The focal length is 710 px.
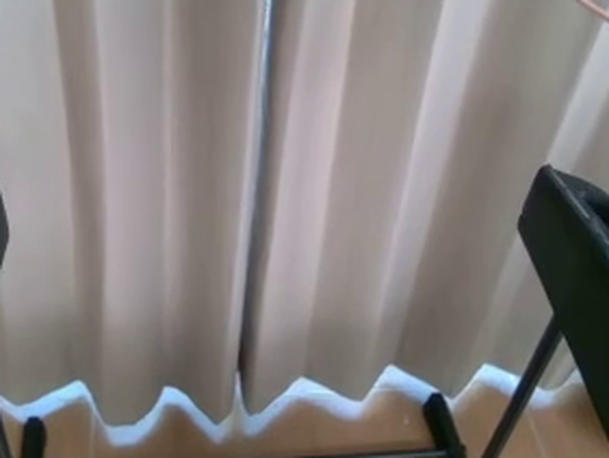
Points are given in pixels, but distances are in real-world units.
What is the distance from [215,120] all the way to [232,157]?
0.171 feet

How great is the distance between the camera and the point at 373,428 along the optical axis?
1.367 meters

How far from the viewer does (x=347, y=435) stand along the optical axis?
53.21 inches

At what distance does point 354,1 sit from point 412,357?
2.479 ft

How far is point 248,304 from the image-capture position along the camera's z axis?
1112 mm

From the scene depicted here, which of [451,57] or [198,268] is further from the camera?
[198,268]

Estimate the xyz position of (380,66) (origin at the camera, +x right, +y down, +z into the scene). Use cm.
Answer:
(9.0, -20.3, 89.8)

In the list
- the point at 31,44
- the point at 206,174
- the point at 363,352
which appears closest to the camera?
the point at 31,44

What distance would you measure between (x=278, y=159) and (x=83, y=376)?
0.600 meters

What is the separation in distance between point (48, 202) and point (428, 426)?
83.0 centimetres

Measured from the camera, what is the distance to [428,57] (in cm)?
86.6

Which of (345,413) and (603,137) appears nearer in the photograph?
(603,137)

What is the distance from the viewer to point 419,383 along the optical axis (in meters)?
1.422

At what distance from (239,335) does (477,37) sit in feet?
1.903

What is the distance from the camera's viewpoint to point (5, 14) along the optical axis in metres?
0.758

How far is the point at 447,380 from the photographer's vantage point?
138.0 centimetres

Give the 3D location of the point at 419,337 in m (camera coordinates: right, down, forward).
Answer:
(0.204, 0.197, 1.340)

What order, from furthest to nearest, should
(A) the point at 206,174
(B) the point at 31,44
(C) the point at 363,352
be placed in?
1. (C) the point at 363,352
2. (A) the point at 206,174
3. (B) the point at 31,44

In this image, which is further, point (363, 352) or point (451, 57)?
point (363, 352)

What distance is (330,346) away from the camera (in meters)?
1.285

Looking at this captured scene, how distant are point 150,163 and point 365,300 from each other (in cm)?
43.1

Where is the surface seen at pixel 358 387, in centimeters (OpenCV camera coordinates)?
(9.4, 28.9, 133.0)

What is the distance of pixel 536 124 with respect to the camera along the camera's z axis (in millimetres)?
986
